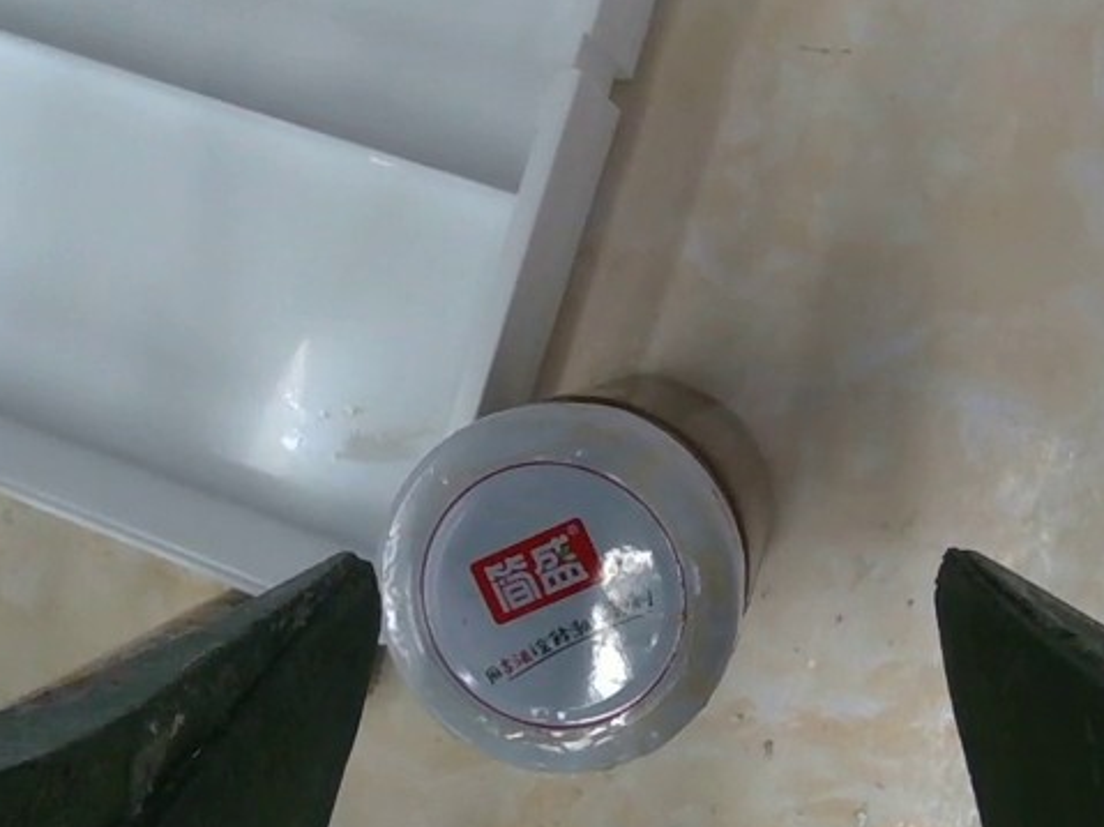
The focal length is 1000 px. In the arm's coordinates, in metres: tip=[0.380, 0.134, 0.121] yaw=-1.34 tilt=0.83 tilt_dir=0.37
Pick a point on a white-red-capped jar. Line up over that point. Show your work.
White-red-capped jar: pixel (577, 521)
Where the gripper would land: (665, 562)
Gap right in the picture ≈ -0.014 m
Gap up in the picture ≈ 0.006 m
Picture right, in the arm's axes = (cos(yaw), sin(yaw)) = (cos(-1.34), sin(-1.34)) = (0.229, -0.973)
Picture up, in the arm's axes = (-sin(yaw), cos(yaw)) = (0.973, 0.229)
Move = gap right × picture right + gap up × picture up = -0.014 × (0.229, -0.973) + 0.006 × (0.973, 0.229) = (0.003, 0.015) m
Target = tip + move = (0.380, 0.134) + (0.003, 0.015) = (0.383, 0.149) m
Length of the move = √(0.003² + 0.015²) = 0.015 m
Lined up already (within 0.02 m)? 0.015 < 0.02, so yes
